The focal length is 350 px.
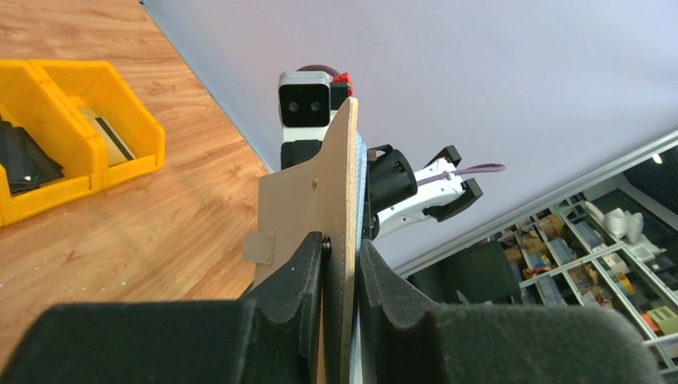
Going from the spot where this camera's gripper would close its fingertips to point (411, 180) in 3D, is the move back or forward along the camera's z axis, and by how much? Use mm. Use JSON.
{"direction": "forward", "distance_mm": 205}

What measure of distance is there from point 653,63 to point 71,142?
40.72 inches

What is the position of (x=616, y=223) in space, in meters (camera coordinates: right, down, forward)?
(3.913, 0.403, 4.912)

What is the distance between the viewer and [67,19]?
62.4cm

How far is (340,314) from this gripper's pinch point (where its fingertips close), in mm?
42

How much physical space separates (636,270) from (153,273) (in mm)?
5560

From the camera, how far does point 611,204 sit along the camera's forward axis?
533.8cm

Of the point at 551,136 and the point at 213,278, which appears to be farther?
the point at 551,136

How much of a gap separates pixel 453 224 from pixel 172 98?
0.74 meters

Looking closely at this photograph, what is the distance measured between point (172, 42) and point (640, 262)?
552.6 cm

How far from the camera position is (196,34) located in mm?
902

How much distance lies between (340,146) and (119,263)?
0.48 m

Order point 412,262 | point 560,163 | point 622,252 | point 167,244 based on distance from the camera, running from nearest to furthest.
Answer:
point 167,244 < point 560,163 < point 412,262 < point 622,252

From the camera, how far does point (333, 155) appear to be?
0.478 feet

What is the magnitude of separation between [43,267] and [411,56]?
2.502ft

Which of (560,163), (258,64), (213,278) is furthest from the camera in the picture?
(258,64)

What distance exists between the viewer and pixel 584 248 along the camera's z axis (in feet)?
16.53

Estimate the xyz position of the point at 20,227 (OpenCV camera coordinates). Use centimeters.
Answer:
(-38.8, 3.8, 40.8)

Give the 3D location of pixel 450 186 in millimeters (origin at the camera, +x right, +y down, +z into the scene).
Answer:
(153, -14, 502)

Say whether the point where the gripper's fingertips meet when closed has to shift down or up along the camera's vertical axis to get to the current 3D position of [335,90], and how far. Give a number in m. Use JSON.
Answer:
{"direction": "up", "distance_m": 0.105}

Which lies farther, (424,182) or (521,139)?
(521,139)

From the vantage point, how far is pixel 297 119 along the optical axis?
29.3 cm

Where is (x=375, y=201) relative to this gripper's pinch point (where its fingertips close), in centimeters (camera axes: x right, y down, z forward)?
(3.1, -1.3, 20.1)

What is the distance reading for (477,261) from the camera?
2.77m

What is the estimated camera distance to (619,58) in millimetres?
703

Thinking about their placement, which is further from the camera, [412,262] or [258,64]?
[412,262]

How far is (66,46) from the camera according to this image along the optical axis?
0.59m
